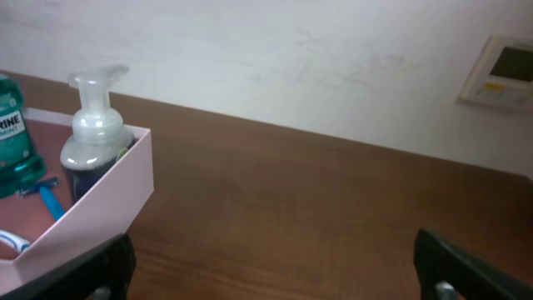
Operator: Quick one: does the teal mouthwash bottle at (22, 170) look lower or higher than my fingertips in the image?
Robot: Higher.
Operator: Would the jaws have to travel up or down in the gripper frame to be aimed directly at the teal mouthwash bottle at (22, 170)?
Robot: Down.
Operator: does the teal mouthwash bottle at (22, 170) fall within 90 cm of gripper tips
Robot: Yes.
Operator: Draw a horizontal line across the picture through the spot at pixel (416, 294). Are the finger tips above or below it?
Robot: Above.
